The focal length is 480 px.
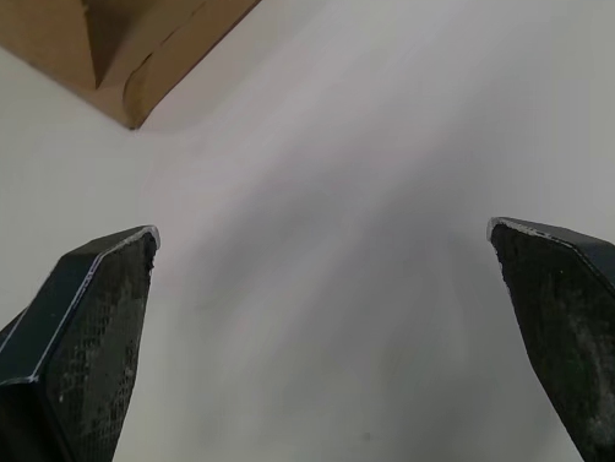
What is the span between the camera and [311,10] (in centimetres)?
18.7

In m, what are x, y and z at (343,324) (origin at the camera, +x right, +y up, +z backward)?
(0.009, -0.024, -0.125)

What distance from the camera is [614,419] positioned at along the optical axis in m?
0.068

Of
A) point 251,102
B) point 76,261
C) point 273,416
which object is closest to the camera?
point 76,261

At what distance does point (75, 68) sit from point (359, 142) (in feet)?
0.349

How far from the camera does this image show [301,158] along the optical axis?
152mm

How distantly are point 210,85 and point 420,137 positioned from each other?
0.079 m

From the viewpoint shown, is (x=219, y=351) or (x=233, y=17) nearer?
(x=219, y=351)

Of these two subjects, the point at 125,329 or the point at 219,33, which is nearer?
the point at 125,329

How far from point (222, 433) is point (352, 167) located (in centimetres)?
8.3

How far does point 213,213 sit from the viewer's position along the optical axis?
5.74 inches

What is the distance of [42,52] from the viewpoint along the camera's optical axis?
0.173 metres

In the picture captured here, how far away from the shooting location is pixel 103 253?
0.245ft

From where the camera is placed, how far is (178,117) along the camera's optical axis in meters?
0.168

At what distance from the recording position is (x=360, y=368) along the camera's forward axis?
119 millimetres

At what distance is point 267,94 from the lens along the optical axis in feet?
0.550

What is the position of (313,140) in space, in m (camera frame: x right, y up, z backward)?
(0.002, 0.029, -0.155)

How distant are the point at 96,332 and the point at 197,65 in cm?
13.4

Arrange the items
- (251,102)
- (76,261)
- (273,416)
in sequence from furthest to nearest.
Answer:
1. (251,102)
2. (273,416)
3. (76,261)

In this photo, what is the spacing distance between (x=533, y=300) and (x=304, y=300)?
2.33 inches

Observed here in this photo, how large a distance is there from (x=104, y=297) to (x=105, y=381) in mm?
13

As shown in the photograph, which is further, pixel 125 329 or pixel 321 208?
pixel 321 208

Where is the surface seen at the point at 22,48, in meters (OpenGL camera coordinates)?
(-0.112, 0.071, -0.180)
